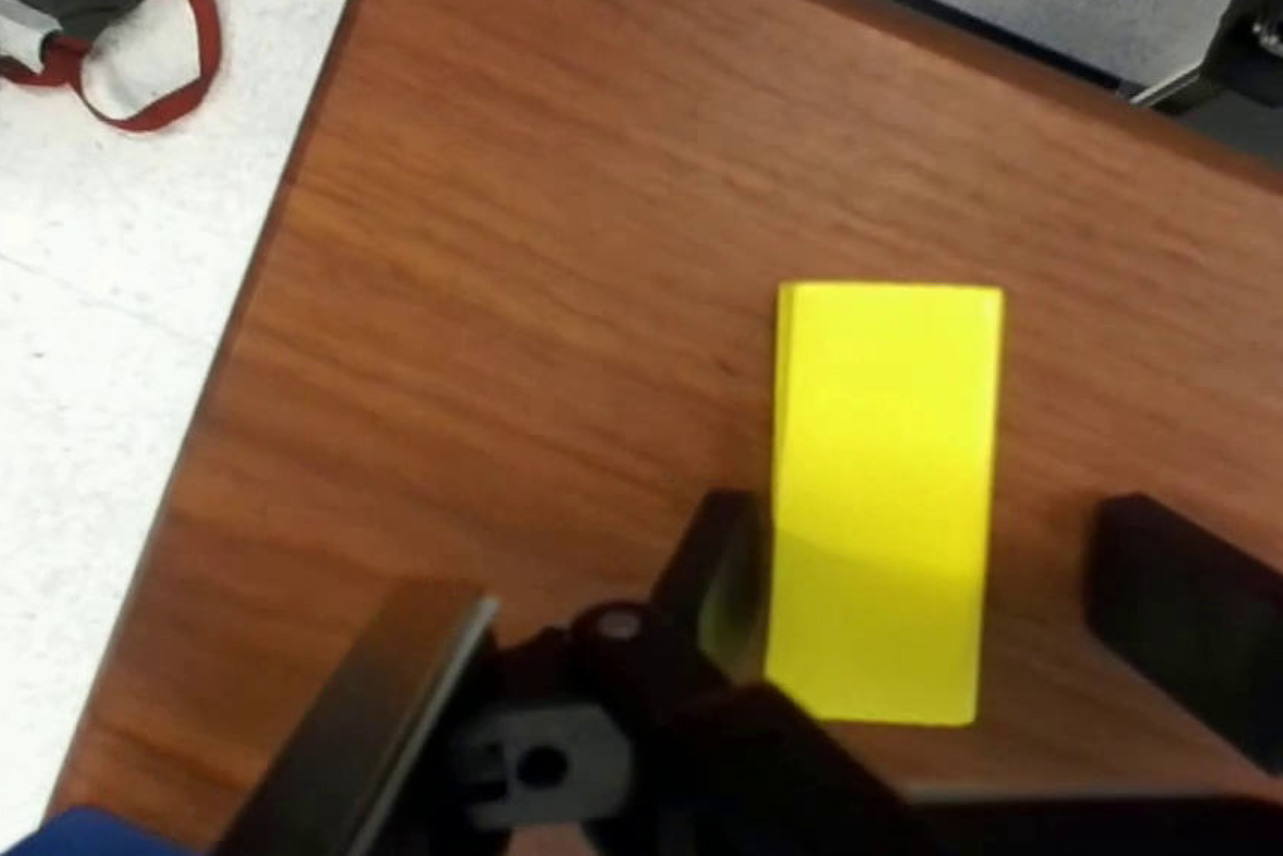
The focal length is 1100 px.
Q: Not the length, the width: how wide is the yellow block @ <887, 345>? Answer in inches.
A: About 1.1 in.
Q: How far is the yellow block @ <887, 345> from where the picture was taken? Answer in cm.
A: 14.7 cm or so.
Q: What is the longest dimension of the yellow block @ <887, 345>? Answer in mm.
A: 59 mm or so.
